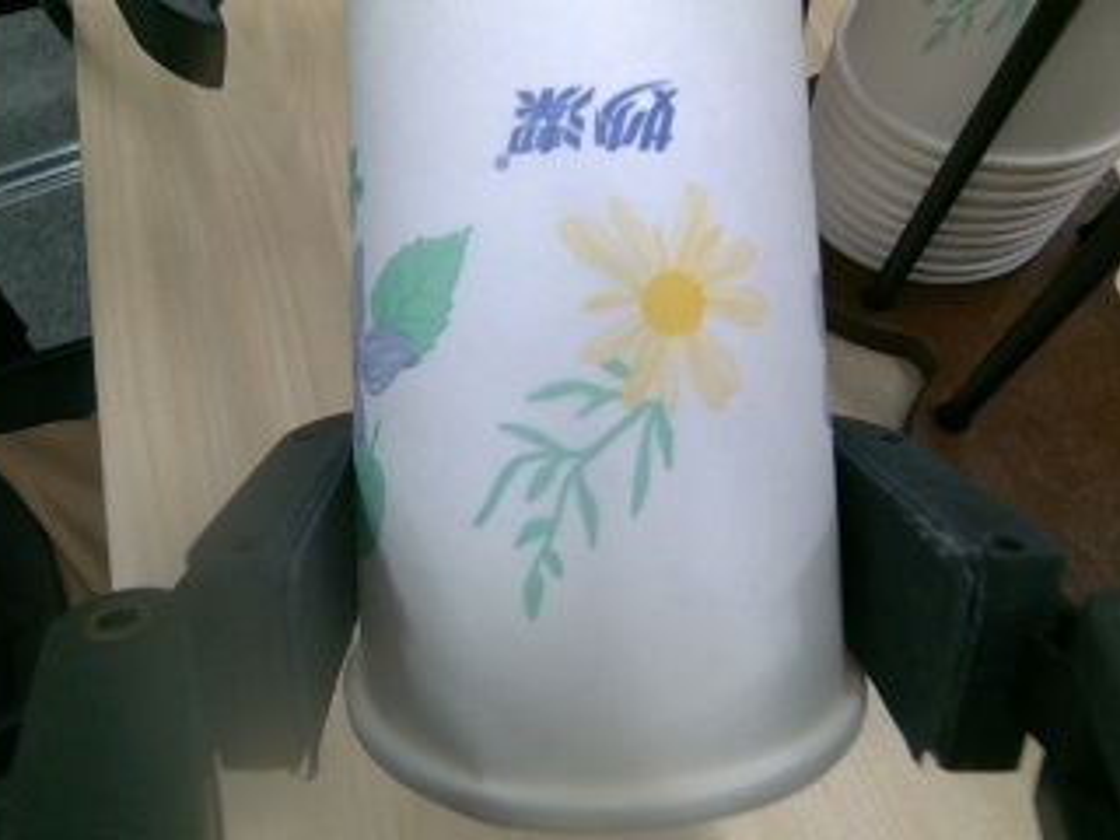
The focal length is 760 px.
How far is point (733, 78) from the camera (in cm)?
6.3
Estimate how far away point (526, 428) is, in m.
0.06
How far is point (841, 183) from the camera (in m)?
0.20
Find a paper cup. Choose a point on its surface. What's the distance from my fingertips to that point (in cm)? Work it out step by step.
Where the fingertips would meet: pixel (583, 463), depth: about 11.2 cm
Paper cup: pixel (603, 680), depth: about 5.9 cm
Forward = object depth - fingertip depth = 5.9 - 11.2 = -5.3 cm
Right of the fingertips: about -0.3 cm
Down from the fingertips: about 1.4 cm
Total distance = sqrt(forward^2 + right^2 + down^2) = sqrt((-5.3)^2 + (-0.3)^2 + 1.4^2) = 5.5 cm
